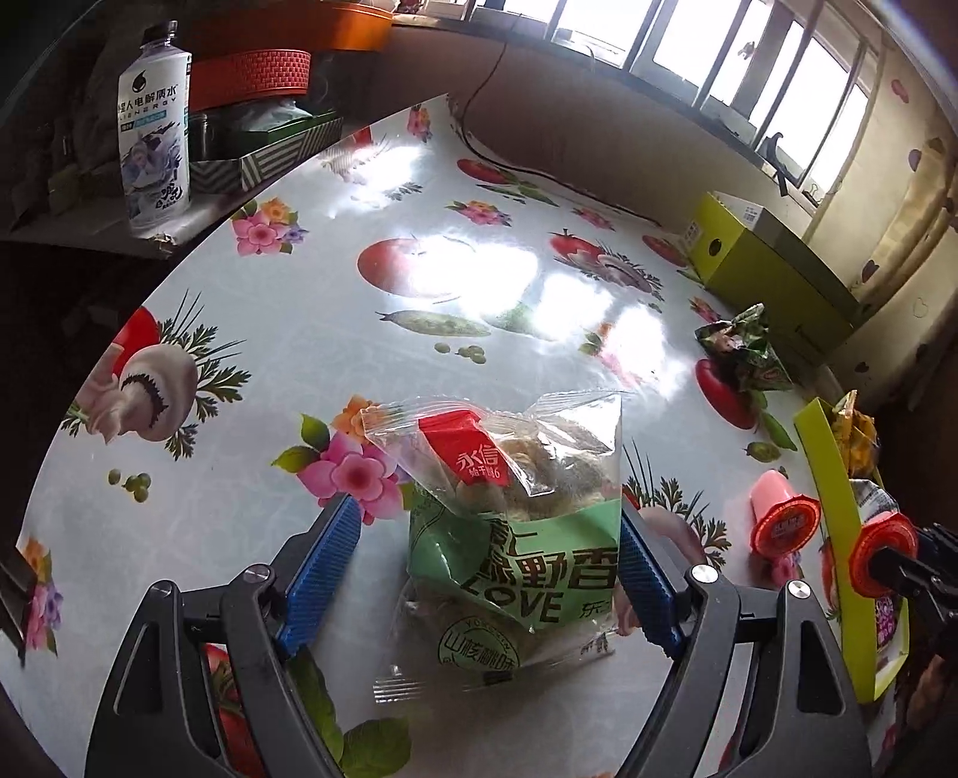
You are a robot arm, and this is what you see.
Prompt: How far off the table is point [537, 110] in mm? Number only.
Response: 83

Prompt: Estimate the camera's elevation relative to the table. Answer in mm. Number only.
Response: 126

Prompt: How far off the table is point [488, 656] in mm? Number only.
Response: 23

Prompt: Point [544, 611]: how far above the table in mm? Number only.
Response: 41

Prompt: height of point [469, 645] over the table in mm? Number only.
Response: 23

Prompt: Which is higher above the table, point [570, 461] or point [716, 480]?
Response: point [570, 461]

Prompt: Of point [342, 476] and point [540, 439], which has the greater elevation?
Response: point [540, 439]

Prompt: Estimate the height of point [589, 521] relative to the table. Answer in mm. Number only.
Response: 51

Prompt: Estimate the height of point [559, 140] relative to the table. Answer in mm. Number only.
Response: 43

